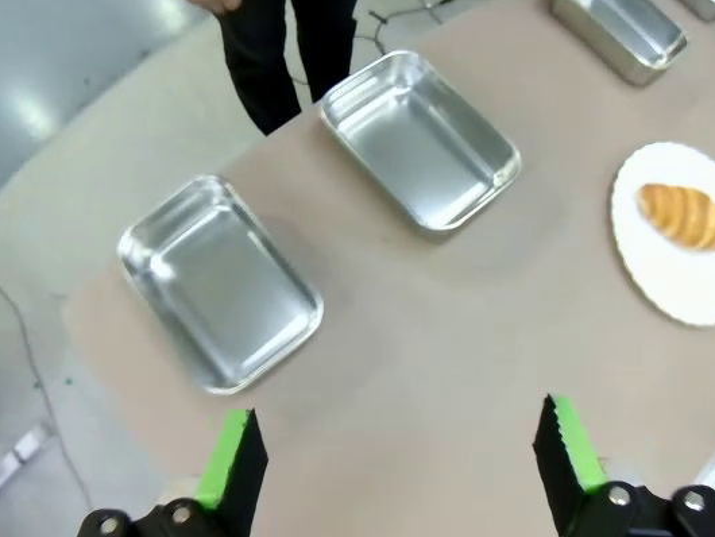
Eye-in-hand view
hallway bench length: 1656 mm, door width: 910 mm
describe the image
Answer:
A gripper with black and green fingers is over a tan table holding shiny metal trays and a croissant on a white plate, with someone in black pants standing by the far edge.
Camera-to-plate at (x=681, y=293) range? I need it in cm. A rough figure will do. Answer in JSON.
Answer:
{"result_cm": 46}
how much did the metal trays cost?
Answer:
Can't tell the price of the trays from a photo.
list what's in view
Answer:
metal trays, croissant, white plate, table, gripper fingers, person's legs, cables
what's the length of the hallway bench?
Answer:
1656 mm
